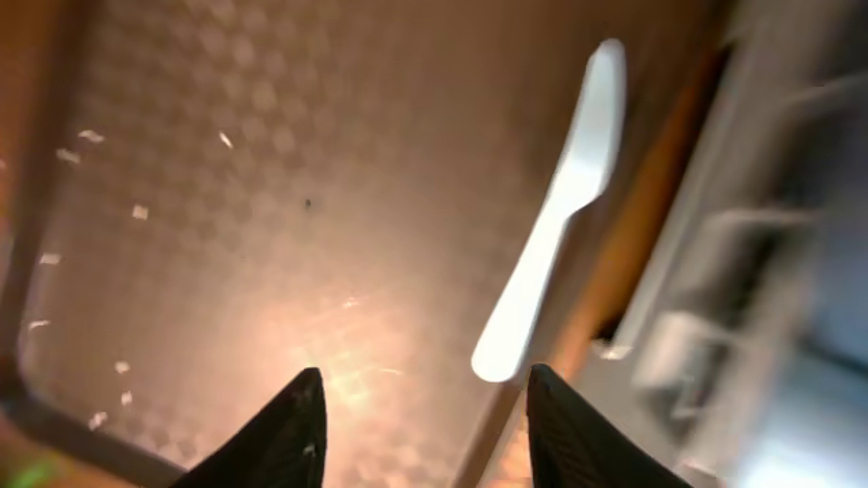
- Report the depth value at the spot seen at column 556, row 216.
- 21.7 cm
- Where does the spot seen at column 556, row 216 sit laterally compared with the fingertips?
- 6.2 cm right
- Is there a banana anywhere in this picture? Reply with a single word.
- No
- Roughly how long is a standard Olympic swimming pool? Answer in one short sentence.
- An Olympic swimming pool is 50 metres long.
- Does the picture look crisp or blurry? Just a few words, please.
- Blurry overall
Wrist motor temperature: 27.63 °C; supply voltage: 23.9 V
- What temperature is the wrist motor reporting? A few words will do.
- 27.63 °C
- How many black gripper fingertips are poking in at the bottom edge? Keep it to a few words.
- Two fingertips
